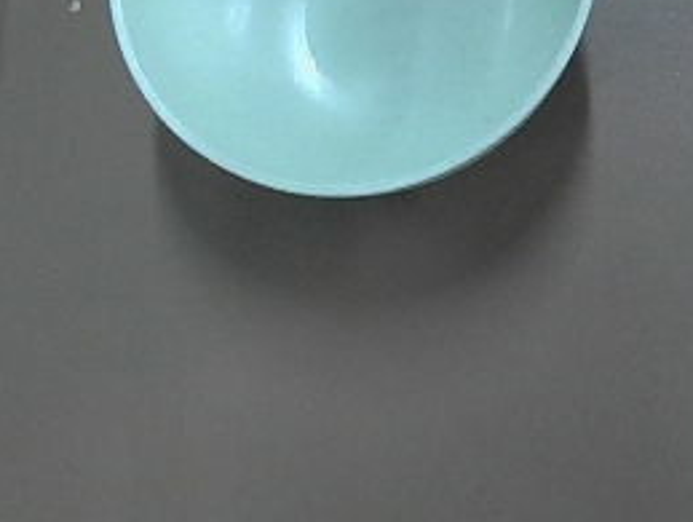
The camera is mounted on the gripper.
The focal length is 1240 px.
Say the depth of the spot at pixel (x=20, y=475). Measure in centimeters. Roughly 39.4 centimeters.
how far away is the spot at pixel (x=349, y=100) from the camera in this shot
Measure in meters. Roughly 0.376 meters.
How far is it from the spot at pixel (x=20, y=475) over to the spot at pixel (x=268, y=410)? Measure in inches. Roughly 3.2 inches.
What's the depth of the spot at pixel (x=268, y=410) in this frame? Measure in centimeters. Roughly 37.8 centimeters.
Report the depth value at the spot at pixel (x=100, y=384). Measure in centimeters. Roughly 39.2 centimeters.
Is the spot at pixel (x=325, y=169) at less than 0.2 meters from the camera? No.
